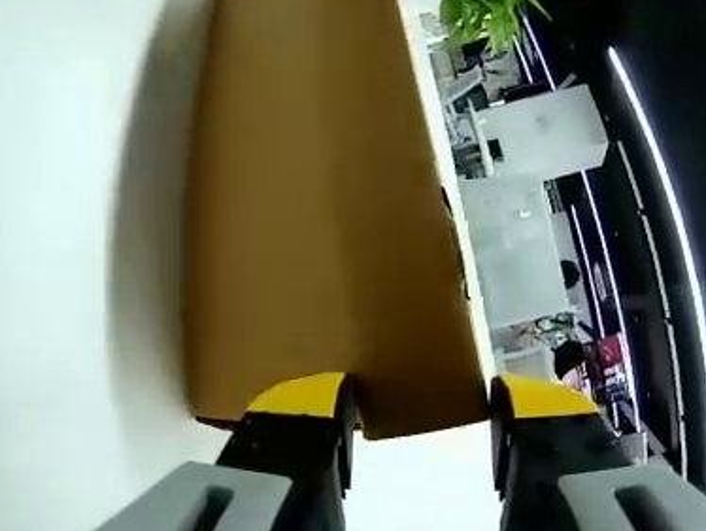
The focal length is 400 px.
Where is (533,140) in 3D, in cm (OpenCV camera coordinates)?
(242.3, -164.2, 477.1)

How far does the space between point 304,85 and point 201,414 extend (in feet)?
0.506

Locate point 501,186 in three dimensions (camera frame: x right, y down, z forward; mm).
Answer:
(446, -233, 1122)

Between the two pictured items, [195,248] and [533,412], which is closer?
[533,412]

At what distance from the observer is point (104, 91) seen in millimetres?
145

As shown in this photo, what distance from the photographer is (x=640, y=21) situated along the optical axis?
2323 mm

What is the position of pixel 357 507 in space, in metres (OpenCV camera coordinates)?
(-0.003, 0.189, 0.268)

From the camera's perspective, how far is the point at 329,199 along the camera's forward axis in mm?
142

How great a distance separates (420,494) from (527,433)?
0.363 meters

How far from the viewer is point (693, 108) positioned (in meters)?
2.070

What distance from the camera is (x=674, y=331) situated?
368.0cm

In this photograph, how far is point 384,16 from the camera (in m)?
0.144

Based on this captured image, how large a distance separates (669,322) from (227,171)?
5.380m

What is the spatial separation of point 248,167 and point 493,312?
1.031m

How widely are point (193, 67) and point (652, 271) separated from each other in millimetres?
5556

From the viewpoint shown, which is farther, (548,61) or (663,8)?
(548,61)

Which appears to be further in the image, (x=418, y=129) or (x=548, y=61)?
(x=548, y=61)

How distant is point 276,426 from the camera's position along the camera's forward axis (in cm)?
9.0

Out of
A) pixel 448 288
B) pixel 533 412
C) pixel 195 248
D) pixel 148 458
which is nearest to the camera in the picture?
pixel 533 412

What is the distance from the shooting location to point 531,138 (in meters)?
4.766

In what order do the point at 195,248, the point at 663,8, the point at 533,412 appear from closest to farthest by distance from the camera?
the point at 533,412 < the point at 195,248 < the point at 663,8

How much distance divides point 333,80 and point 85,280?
131mm

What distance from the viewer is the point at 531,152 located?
15.920ft
